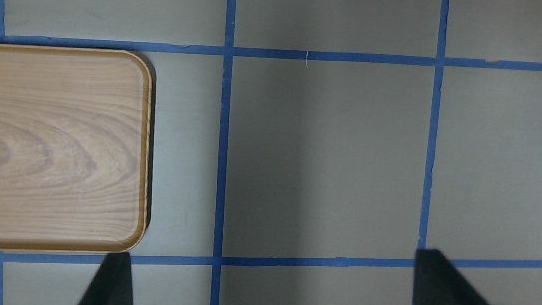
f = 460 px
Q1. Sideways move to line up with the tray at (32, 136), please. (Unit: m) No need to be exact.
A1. That's 0.23 m left.

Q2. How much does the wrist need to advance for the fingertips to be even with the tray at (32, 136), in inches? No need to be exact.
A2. Looks like 13 in.

